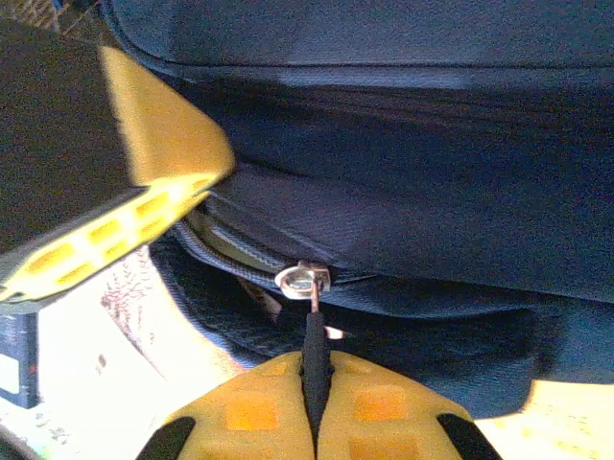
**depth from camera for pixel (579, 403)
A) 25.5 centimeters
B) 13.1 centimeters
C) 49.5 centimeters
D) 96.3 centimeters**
B) 13.1 centimeters

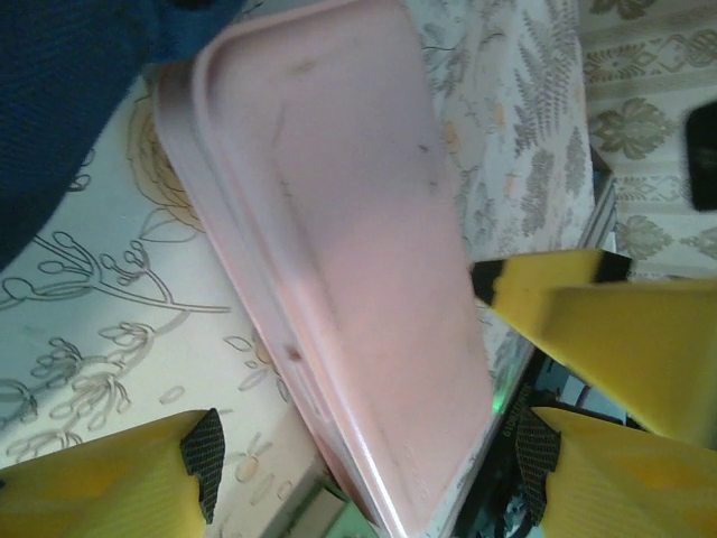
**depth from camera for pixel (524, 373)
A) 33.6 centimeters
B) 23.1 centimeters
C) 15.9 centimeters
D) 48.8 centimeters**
A) 33.6 centimeters

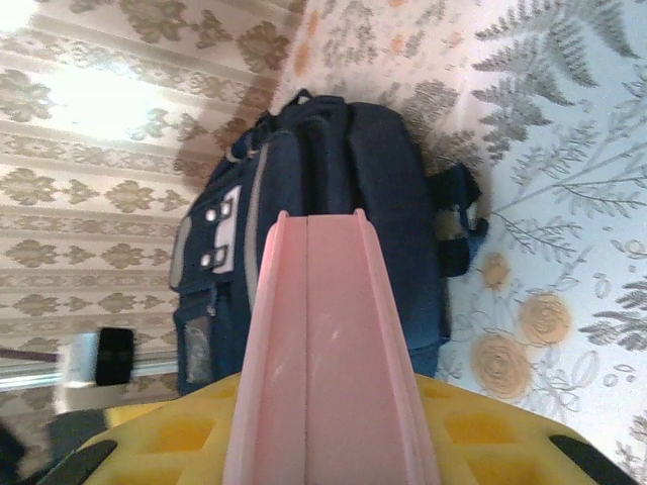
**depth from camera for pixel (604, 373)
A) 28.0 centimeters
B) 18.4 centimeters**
B) 18.4 centimeters

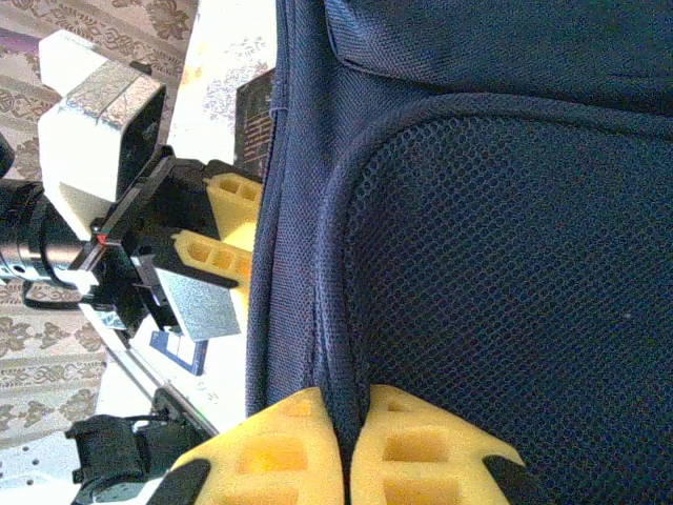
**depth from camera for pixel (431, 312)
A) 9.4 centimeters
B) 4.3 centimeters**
A) 9.4 centimeters

